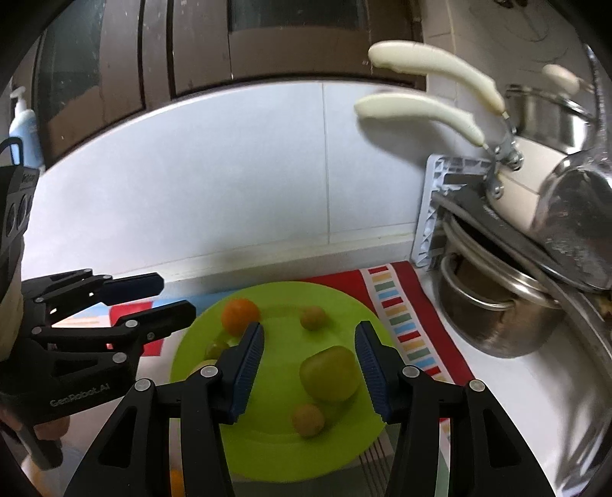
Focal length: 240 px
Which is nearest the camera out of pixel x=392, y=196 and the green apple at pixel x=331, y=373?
The green apple at pixel x=331, y=373
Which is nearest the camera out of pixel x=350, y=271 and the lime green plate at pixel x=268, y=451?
The lime green plate at pixel x=268, y=451
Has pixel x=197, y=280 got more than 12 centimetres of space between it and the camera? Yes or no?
Yes
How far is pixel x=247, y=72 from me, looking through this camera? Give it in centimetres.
21.2 centimetres
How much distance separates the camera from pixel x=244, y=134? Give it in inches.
8.1 inches
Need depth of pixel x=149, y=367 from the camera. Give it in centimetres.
20.9 centimetres
